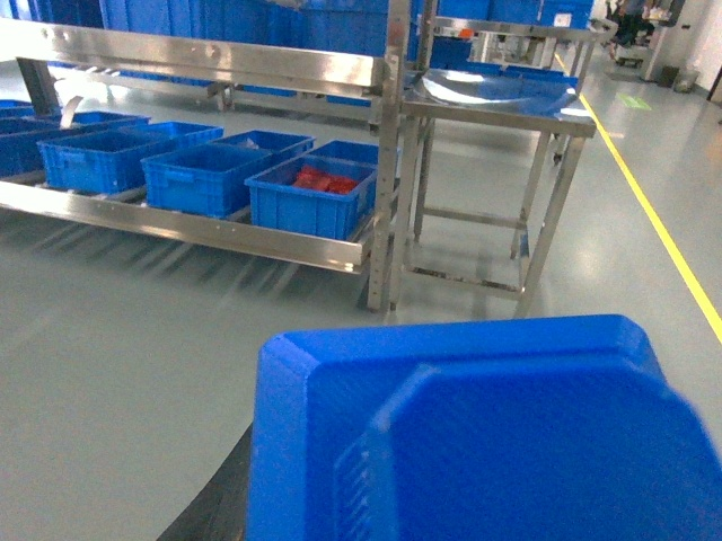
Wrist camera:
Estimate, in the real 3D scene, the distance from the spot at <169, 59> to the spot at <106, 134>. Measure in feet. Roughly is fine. 3
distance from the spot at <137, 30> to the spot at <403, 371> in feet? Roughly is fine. 5
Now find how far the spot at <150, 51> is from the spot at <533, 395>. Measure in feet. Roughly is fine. 5
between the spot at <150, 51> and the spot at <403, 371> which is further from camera spot at <150, 51>
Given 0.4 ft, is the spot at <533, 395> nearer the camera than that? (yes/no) yes
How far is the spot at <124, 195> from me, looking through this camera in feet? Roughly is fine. 5
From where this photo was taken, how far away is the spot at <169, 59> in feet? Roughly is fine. 4
